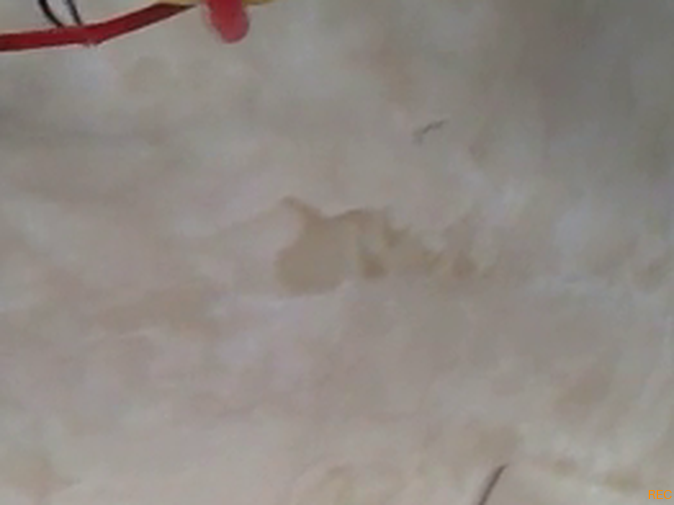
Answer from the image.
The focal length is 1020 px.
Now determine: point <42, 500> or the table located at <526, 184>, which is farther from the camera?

the table located at <526, 184>

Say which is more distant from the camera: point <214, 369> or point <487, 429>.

point <487, 429>

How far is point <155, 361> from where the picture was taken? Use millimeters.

271 mm

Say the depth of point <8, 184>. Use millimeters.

232 mm

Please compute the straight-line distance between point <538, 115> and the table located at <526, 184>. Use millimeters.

22 mm

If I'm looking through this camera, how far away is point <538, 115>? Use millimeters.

324 mm

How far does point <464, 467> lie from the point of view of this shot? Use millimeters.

359 mm

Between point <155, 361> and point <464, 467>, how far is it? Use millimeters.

137 mm

